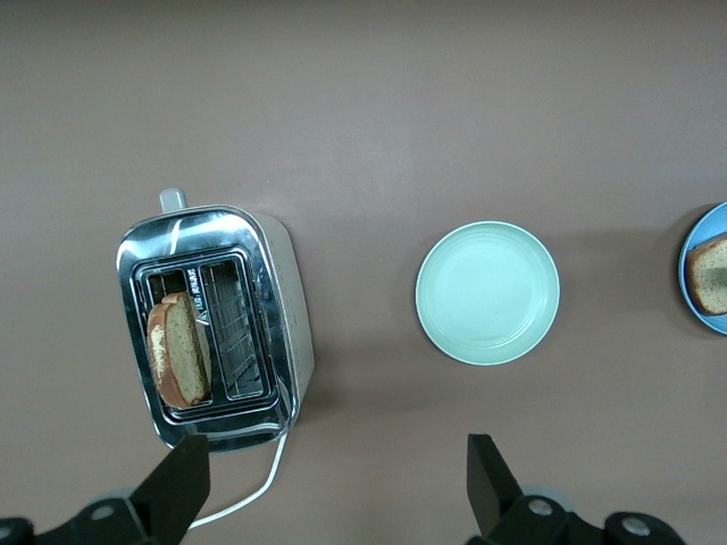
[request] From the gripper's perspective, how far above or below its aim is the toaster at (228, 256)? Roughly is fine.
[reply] In the eye-in-hand camera, the up/down gap between the gripper's aim and the toaster is 60 mm up.
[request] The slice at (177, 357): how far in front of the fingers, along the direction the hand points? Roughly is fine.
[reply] Measured along the approach axis, the fingertips are short of the slice at (177, 357) by 234 mm.
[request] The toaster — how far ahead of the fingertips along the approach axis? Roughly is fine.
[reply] Along where the gripper points, the separation between its tips and the toaster is 270 mm.
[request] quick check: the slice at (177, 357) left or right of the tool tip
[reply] The side of the gripper that the slice at (177, 357) is on is the left.
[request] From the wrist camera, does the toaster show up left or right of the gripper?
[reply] In this image, the toaster sits on the gripper's left.
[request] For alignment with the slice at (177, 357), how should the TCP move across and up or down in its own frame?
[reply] In the gripper's frame, pointing the fingers straight at the slice at (177, 357) calls for a shift of 163 mm left and 31 mm down.
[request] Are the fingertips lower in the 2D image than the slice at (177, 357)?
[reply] Yes.
